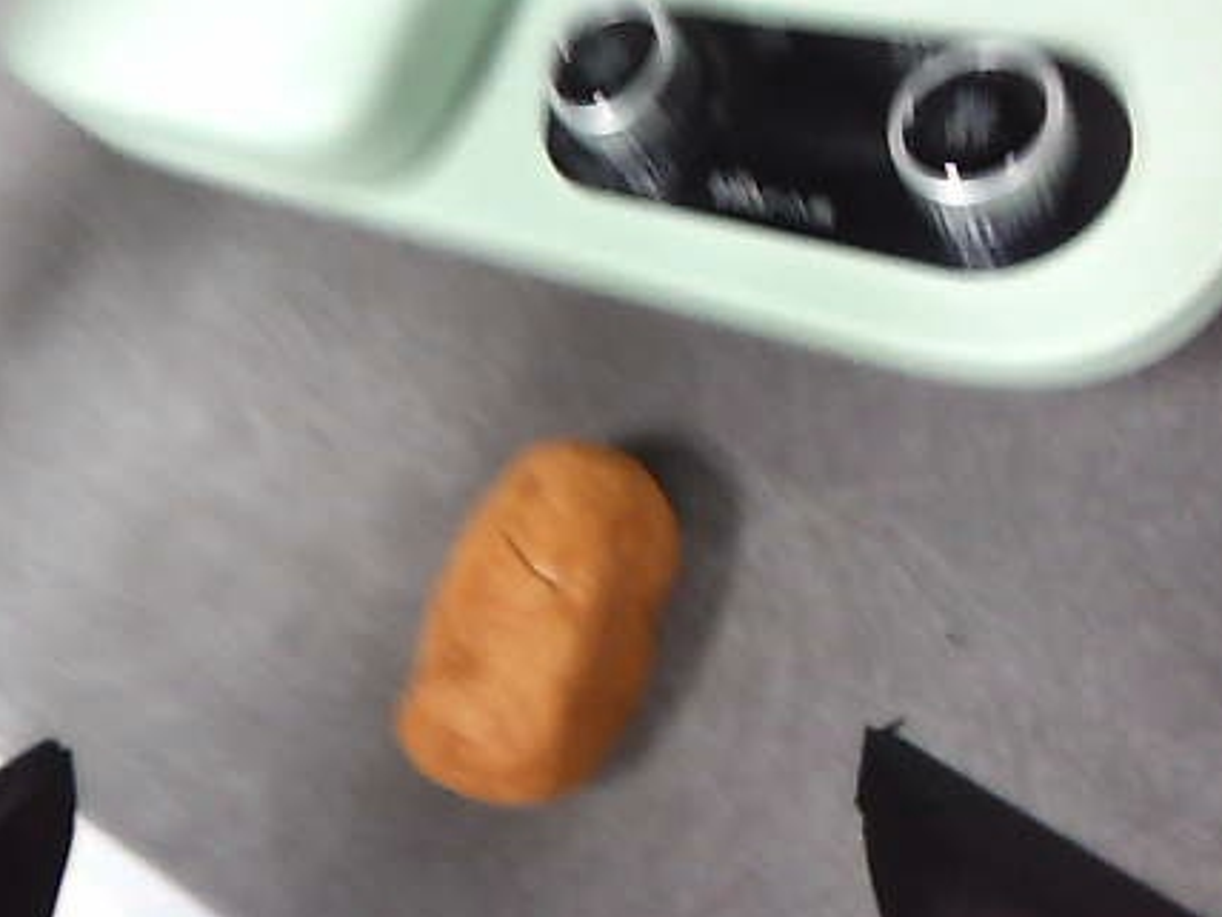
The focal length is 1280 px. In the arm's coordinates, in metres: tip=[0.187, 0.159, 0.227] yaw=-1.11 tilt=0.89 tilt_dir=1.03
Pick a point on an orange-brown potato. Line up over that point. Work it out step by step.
Orange-brown potato: pixel (541, 629)
Where the gripper would land: (975, 873)
Gap right in the picture ≈ -0.079 m
Gap up in the picture ≈ 0.053 m
Picture right, in the arm's axes = (cos(yaw), sin(yaw)) = (cos(-1.11), sin(-1.11)) = (0.445, -0.896)
Picture up, in the arm's axes = (-sin(yaw), cos(yaw)) = (0.896, 0.445)
Move = gap right × picture right + gap up × picture up = -0.079 × (0.445, -0.896) + 0.053 × (0.896, 0.445) = (0.012, 0.094) m
New position = tip + move = (0.187, 0.159) + (0.012, 0.094) = (0.199, 0.253) m
Length of the move = √(0.012² + 0.094²) = 0.095 m
Lined up before the move (within 0.02 m)? 0.095 ≥ 0.02, so no
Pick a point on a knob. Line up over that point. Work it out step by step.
Knob: pixel (977, 118)
Where the gripper would land: (975, 873)
Gap right in the picture ≈ 0.034 m
Gap up in the picture ≈ 0.137 m
Picture right, in the arm's axes = (cos(yaw), sin(yaw)) = (cos(-1.11), sin(-1.11)) = (0.445, -0.896)
Picture up, in the arm's axes = (-sin(yaw), cos(yaw)) = (0.896, 0.445)
Move = gap right × picture right + gap up × picture up = 0.034 × (0.445, -0.896) + 0.137 × (0.896, 0.445) = (0.138, 0.031) m
New position = tip + move = (0.187, 0.159) + (0.138, 0.031) = (0.325, 0.190) m
Length of the move = √(0.138² + 0.031²) = 0.141 m
Lined up before the move (within 0.02 m)? 0.141 ≥ 0.02, so no
